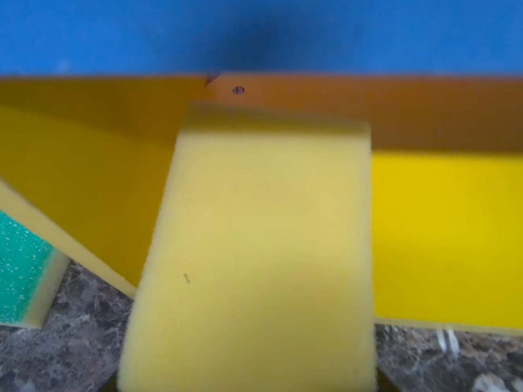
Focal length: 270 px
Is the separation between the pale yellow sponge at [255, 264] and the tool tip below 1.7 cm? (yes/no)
no
